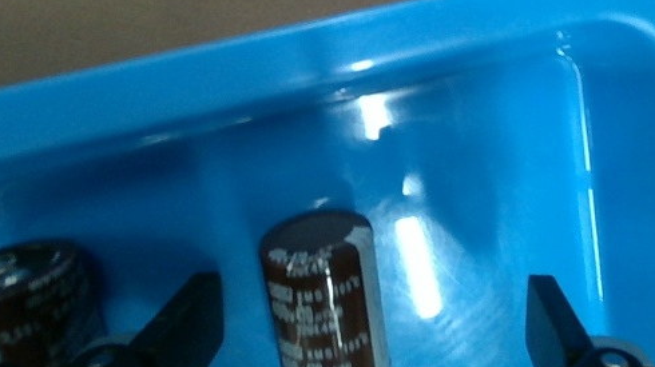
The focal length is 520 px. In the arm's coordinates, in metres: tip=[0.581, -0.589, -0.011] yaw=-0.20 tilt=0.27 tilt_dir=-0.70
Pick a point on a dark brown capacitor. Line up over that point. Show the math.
Dark brown capacitor: pixel (322, 323)
Spot straight below the gripper: (374, 305)
Offset right in the picture ≈ -0.018 m
Offset up in the picture ≈ 0.021 m (as if seen from straight overhead; perspective puts the point's pixel below the landing spot)
Picture right, in the arm's axes = (cos(yaw), sin(yaw)) = (cos(-0.20), sin(-0.20)) = (0.980, -0.199)
Picture up, in the arm's axes = (-sin(yaw), cos(yaw)) = (0.199, 0.980)
Move = offset right · picture right + offset up · picture up = -0.018 · (0.980, -0.199) + 0.021 · (0.199, 0.980) = (-0.013, 0.024) m
New position = tip + move = (0.581, -0.589) + (-0.013, 0.024) = (0.568, -0.565) m
Distance to move = √((-0.013)² + 0.024²) = 0.027 m
Lined up already (within 0.02 m)? 0.027 ≥ 0.02, so no
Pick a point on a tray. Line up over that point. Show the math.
Tray: pixel (509, 4)
Spot straight below the gripper: (374, 305)
Offset right in the picture ≈ 0.027 m
Offset up in the picture ≈ 0.093 m
Picture right, in the arm's axes = (cos(yaw), sin(yaw)) = (cos(-0.20), sin(-0.20)) = (0.980, -0.199)
Picture up, in the arm's axes = (-sin(yaw), cos(yaw)) = (0.199, 0.980)
Move = offset right · picture right + offset up · picture up = 0.027 · (0.980, -0.199) + 0.093 · (0.199, 0.980) = (0.045, 0.086) m
New position = tip + move = (0.581, -0.589) + (0.045, 0.086) = (0.626, -0.503) m
Distance to move = √(0.045² + 0.086²) = 0.097 m
Lined up already (within 0.02 m)? 0.097 ≥ 0.02, so no
